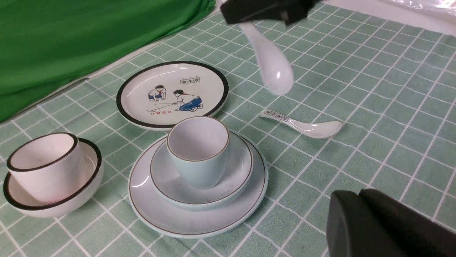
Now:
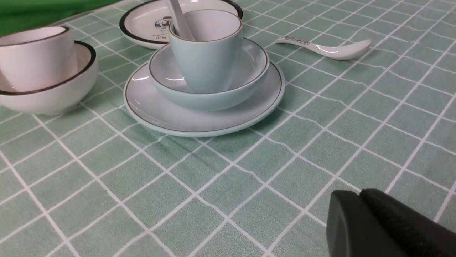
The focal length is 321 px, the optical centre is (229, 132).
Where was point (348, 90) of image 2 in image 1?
[322, 174]
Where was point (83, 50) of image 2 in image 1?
[88, 148]
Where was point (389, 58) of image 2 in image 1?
[358, 134]
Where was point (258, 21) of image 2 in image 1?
[243, 88]
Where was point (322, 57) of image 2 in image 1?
[300, 133]
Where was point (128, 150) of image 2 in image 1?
[135, 248]
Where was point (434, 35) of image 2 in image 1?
[399, 104]
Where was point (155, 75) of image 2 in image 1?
[156, 178]
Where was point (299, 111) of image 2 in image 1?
[281, 198]
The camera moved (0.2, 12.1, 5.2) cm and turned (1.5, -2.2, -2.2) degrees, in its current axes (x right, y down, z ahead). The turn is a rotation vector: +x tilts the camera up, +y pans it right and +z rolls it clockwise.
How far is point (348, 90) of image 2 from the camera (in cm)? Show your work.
Same point in image 1: (322, 174)
Lens distortion: small
Without the rotation = (322, 174) rotated by (-1.5, 2.2, 2.2) degrees = (334, 187)
Parallax in y = 187 − 90 = 97 px
Pixels from centre = 187 − 132 = 55 px
Depth = (focal length × move down − pixels from centre × move ahead) / parallax = (321 × 12.1 − 55 × 5.2) / 97 = (3884.1 − 286) / 97 = 3598.1 / 97 = 37.1 cm
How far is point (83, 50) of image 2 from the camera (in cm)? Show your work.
Same point in image 1: (88, 148)
Lens distortion: small
Without the rotation = (88, 148) rotated by (-1.5, 2.2, 2.2) degrees = (102, 151)
Parallax in y = 151 − 50 = 101 px
Pixels from centre = 151 − 132 = 19 px
Depth = (focal length × move down − pixels from centre × move ahead) / parallax = (321 × 12.1 − 19 × 5.2) / 101 = (3884.1 − 98.8) / 101 = 3785.3 / 101 = 37.5 cm
